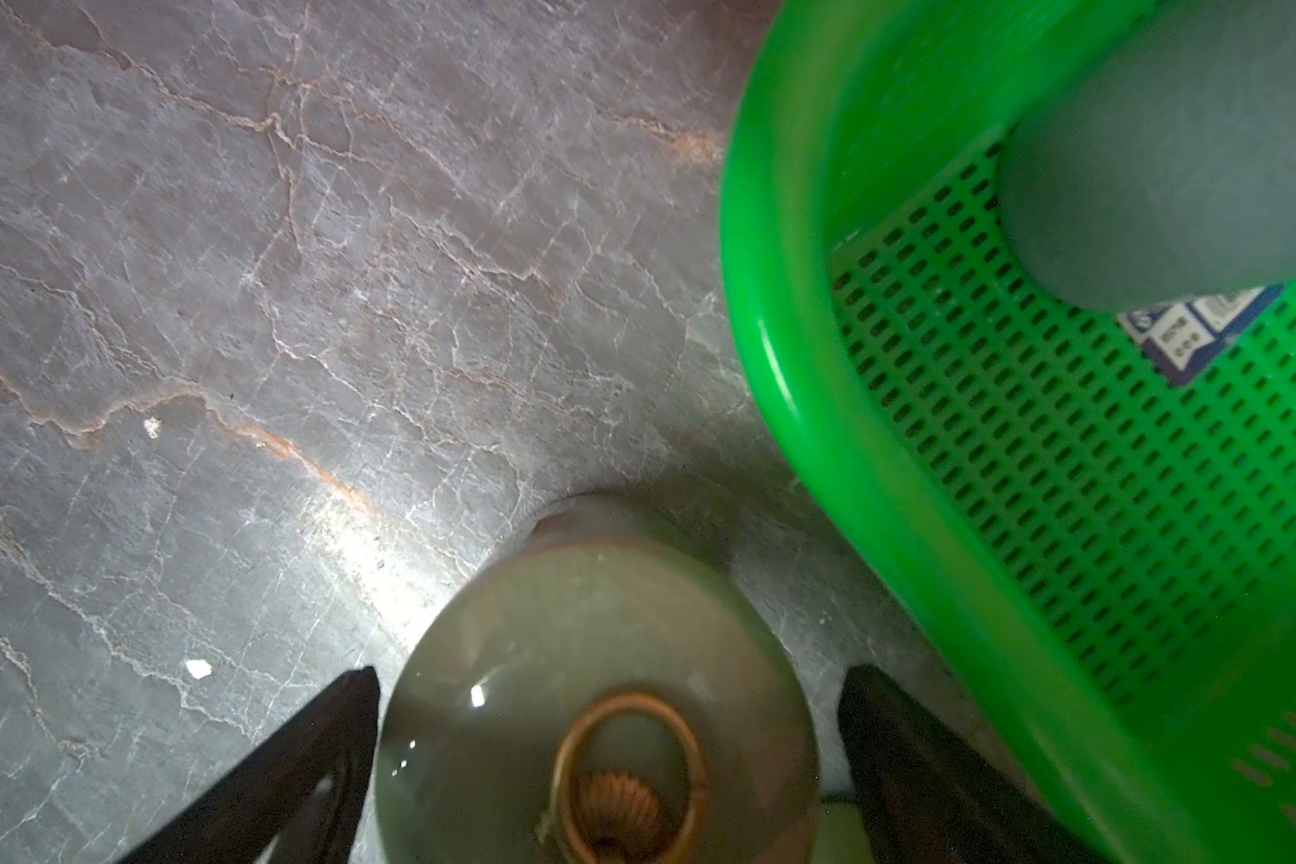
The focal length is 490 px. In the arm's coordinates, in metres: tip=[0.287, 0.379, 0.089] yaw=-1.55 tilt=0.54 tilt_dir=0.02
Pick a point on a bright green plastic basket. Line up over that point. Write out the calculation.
Bright green plastic basket: pixel (1069, 508)
Spot straight below the gripper: (604, 700)
Error right in the picture ≈ 0.164 m
Error up in the picture ≈ 0.030 m
Picture right, in the arm's axes = (cos(yaw), sin(yaw)) = (cos(-1.55), sin(-1.55)) = (0.021, -1.000)
Picture up, in the arm's axes = (-sin(yaw), cos(yaw)) = (1.000, 0.021)
Move = error right × picture right + error up × picture up = 0.164 × (0.021, -1.000) + 0.030 × (1.000, 0.021) = (0.033, -0.163) m
New position = tip + move = (0.287, 0.379) + (0.033, -0.163) = (0.320, 0.216) m
Distance to move = √(0.033² + (-0.163)²) = 0.166 m
Lined up to begin with (within 0.02 m)? 0.166 ≥ 0.02, so no
